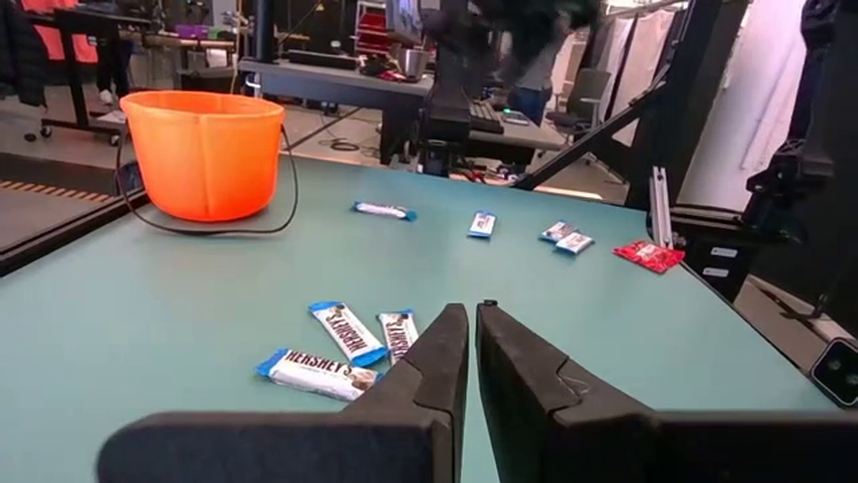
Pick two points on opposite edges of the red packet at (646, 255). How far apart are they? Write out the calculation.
True span ≈ 7.8 cm
Endpoints: (619, 247), (675, 264)
Apparent span = √((675 − 619)² + (264 − 247)²) = 59 px
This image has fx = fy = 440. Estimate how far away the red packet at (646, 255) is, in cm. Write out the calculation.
Distance = focal length × true span ÷ apparent span = 440 × 7.8 ÷ 59 = 58.2 cm
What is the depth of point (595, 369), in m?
0.367
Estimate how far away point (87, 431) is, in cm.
24.8
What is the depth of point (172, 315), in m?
0.352
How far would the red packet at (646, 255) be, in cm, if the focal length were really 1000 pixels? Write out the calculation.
Distance = focal length × true span ÷ apparent span = 1000 × 7.8 ÷ 59 = 132.2 cm
